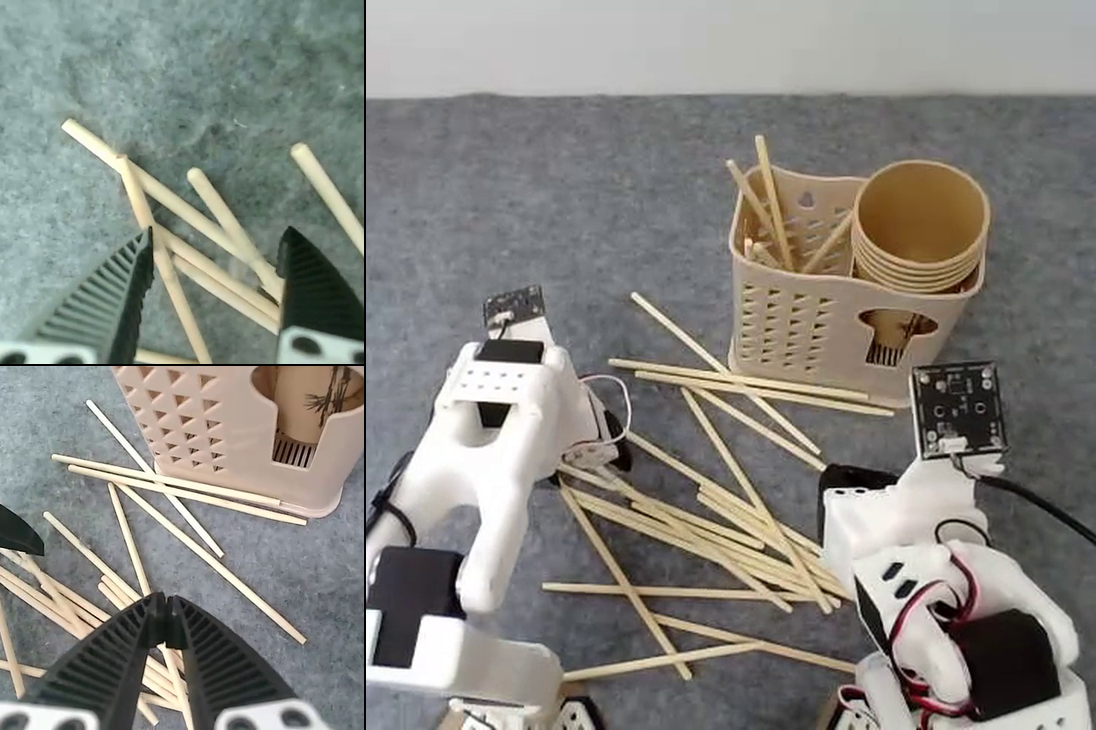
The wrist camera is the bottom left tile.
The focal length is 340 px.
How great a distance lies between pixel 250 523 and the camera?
0.252 meters

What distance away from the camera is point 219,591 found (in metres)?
0.239

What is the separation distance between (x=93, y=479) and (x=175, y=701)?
0.184 m

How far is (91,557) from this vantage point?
0.863 ft

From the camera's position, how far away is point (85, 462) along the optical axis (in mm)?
292

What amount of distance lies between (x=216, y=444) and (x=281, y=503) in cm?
7.2

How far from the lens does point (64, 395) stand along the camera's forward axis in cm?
32.6

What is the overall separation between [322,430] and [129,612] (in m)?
0.126

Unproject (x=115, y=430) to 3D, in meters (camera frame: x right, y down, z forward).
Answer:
(-0.057, -0.102, 0.299)

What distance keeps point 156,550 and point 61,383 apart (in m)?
0.199

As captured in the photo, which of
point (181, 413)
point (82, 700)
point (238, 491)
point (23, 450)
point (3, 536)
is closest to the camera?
point (82, 700)

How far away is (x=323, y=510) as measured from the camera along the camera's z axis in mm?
240

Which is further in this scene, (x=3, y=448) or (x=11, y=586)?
(x=3, y=448)

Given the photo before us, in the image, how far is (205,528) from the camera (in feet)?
0.843

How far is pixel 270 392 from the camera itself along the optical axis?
0.161 metres

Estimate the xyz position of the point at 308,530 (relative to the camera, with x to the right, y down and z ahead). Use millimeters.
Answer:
(91, -13, 242)

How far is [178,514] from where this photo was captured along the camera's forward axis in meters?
0.265

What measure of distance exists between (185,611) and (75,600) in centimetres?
15.5

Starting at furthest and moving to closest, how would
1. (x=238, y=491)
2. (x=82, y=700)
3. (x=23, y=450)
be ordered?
(x=23, y=450)
(x=238, y=491)
(x=82, y=700)

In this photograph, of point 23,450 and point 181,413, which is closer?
point 181,413

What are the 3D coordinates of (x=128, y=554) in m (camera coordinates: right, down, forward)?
(-0.041, 0.005, 0.261)

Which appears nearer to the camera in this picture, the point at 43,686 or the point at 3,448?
the point at 43,686

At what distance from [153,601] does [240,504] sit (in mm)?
150
